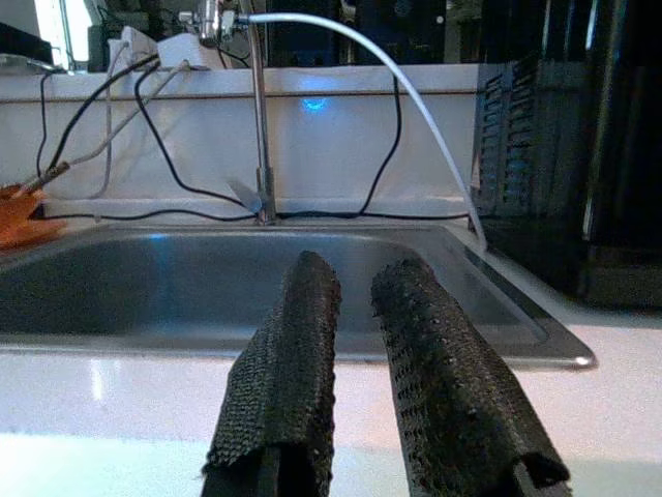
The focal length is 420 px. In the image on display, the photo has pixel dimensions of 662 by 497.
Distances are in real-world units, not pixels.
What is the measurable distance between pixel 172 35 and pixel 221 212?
0.979 feet

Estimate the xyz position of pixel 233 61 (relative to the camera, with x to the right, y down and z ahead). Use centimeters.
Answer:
(-15.2, -28.5, 64.5)

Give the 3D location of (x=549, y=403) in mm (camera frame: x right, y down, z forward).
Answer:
(103, 75, 193)

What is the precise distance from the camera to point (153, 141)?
673mm

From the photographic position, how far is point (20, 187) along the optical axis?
565 mm

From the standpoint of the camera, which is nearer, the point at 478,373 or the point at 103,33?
the point at 478,373

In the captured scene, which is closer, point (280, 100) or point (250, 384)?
point (250, 384)

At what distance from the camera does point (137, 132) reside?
2.186 ft

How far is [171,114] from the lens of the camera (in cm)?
66.2

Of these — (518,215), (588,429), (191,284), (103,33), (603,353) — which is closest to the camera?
(588,429)

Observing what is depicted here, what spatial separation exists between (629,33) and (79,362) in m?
0.37

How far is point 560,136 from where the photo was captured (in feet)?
1.02

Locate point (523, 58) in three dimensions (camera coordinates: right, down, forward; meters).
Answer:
(0.180, -0.173, 0.383)

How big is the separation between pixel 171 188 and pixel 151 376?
1.751 ft

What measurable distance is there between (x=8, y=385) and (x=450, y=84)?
2.015 feet

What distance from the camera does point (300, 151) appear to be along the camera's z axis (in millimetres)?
668

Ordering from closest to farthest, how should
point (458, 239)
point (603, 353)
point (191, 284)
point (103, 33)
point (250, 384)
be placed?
point (250, 384) → point (603, 353) → point (458, 239) → point (191, 284) → point (103, 33)

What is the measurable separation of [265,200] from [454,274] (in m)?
0.32

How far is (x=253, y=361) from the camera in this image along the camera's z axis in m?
0.07

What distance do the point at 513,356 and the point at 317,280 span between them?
0.18 m

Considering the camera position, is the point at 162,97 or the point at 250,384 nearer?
the point at 250,384

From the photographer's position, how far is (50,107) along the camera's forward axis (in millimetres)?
669

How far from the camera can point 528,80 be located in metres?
0.38
